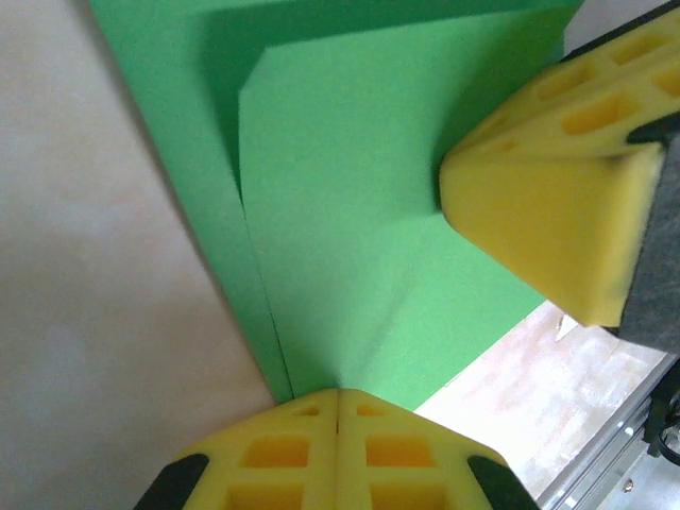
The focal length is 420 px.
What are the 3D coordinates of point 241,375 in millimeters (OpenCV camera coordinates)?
(-17, 22, 77)

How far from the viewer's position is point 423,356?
106mm

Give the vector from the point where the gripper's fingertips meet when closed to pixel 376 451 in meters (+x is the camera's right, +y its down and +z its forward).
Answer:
(0.007, -0.001, -0.021)

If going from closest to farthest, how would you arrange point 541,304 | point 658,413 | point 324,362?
point 324,362
point 541,304
point 658,413

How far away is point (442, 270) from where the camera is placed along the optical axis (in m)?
0.099

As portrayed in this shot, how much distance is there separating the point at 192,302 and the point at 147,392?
0.017 m

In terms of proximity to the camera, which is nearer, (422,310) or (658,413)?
(422,310)

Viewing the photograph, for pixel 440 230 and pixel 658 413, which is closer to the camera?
pixel 440 230

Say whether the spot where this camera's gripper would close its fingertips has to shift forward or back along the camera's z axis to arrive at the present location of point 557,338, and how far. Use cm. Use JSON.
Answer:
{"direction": "forward", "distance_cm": 5.9}

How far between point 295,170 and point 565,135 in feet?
0.143

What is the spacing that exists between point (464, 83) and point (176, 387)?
78mm

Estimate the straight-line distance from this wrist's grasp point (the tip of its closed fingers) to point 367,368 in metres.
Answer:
0.012

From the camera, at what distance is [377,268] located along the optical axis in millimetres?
86

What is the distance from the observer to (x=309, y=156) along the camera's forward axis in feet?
0.225

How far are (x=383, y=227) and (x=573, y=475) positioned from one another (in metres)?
0.218

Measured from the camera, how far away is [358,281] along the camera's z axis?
0.084 meters

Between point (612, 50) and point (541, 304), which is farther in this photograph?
point (541, 304)

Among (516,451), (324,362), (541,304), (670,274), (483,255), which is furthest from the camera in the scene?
(516,451)

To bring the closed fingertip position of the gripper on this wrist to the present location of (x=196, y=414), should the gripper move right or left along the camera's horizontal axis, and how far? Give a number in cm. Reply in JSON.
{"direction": "left", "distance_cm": 2.5}

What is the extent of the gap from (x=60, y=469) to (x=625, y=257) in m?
0.091

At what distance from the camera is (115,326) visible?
0.201 ft

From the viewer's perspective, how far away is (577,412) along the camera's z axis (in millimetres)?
193

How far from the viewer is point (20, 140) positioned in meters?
0.048

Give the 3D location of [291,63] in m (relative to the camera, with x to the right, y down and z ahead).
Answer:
(-0.006, -0.029, 0.062)

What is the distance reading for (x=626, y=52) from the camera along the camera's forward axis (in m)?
0.078

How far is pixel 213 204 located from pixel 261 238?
1.0 centimetres

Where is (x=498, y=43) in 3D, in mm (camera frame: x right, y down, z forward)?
(33, -42, 82)
